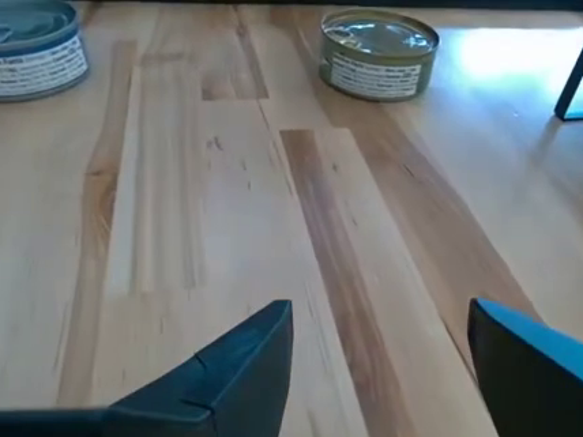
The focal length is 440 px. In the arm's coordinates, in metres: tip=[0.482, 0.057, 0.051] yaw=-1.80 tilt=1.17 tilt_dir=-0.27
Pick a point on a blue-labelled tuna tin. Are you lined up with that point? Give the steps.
Blue-labelled tuna tin: pixel (2, 44)
Where the gripper would land, going straight down: (361, 420)
Gap right in the picture ~ -0.196 m
Gap up in the picture ~ 0.178 m
Picture right, in the arm's axes = (cos(yaw), sin(yaw)) = (cos(-1.80), sin(-1.80)) = (-0.227, -0.974)
Picture up, in the arm's axes = (-sin(yaw), cos(yaw)) = (0.974, -0.227)
Move = gap right * picture right + gap up * picture up = -0.196 * (-0.227, -0.974) + 0.178 * (0.974, -0.227) = (0.218, 0.150) m
Goal = tip + move = (0.482, 0.057) + (0.218, 0.150) = (0.700, 0.207) m
Distance to move = sqrt(0.218**2 + 0.150**2) = 0.265 m
Lined up (within 0.02 m)? 0.265 >= 0.02, so no
